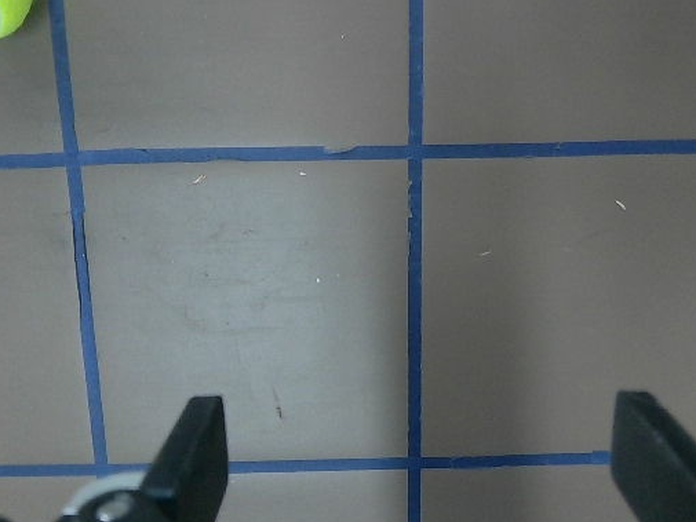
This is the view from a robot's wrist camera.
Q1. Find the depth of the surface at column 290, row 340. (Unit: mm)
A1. Maybe 476 millimetres.

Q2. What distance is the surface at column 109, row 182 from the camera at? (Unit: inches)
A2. Roughly 17.9 inches.

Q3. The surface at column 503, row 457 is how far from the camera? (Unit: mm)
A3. 493 millimetres from the camera.

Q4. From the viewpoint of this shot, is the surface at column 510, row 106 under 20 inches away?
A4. Yes

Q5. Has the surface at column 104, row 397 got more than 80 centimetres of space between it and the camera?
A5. No

